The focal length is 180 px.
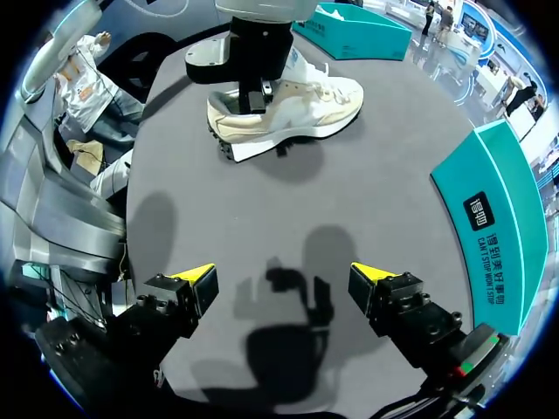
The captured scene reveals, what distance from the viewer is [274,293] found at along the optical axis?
0.232 m

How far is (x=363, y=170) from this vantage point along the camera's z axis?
0.929 feet

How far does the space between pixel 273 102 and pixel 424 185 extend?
11.43 inches

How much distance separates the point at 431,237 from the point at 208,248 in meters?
0.365

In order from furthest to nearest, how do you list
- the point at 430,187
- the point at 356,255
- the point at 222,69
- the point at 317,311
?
the point at 430,187 → the point at 356,255 → the point at 317,311 → the point at 222,69

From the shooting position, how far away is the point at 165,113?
392 mm

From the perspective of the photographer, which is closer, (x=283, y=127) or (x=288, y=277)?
(x=288, y=277)

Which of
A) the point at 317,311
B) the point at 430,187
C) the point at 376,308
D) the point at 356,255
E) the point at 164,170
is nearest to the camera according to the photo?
the point at 376,308

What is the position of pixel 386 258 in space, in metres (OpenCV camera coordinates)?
(0.151, 0.085, 0.233)

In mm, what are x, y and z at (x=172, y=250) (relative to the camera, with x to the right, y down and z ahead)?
(-187, 82, 264)

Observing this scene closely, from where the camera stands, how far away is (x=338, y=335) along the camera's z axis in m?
0.201

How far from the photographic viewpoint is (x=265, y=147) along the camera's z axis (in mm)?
302

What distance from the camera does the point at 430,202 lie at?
0.252 meters

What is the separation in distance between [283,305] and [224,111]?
0.281m

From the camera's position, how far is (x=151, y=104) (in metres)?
0.428

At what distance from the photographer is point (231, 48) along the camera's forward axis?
14.1 cm

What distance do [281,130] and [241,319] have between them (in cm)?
29.2

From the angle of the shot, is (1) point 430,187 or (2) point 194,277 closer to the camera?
(2) point 194,277

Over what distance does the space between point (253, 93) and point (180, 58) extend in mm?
759

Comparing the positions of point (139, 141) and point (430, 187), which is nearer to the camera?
point (430, 187)

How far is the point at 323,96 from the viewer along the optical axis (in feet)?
0.843

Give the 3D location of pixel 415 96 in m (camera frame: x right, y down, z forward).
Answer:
(0.356, -0.283, 0.345)

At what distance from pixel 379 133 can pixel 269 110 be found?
218 mm
